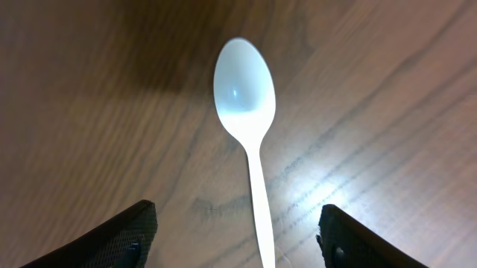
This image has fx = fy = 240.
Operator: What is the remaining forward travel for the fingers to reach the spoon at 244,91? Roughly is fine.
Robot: 7 cm.
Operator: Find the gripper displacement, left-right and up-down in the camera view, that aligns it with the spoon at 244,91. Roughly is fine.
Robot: 0 cm to the right, 3 cm up.
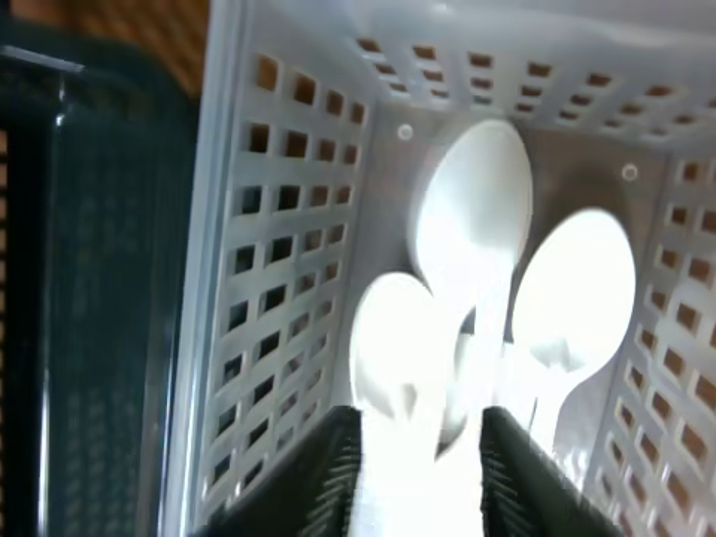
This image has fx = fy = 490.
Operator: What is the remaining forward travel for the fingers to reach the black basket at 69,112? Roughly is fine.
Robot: 11 cm.
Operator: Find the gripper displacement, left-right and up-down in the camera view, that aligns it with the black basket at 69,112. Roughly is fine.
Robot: 13 cm to the left, 5 cm up.
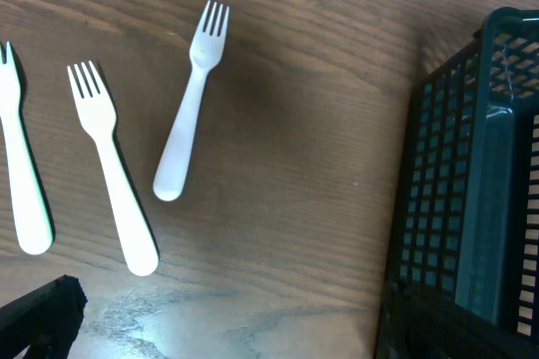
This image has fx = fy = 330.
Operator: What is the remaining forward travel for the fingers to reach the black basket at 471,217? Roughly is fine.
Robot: 9 cm.
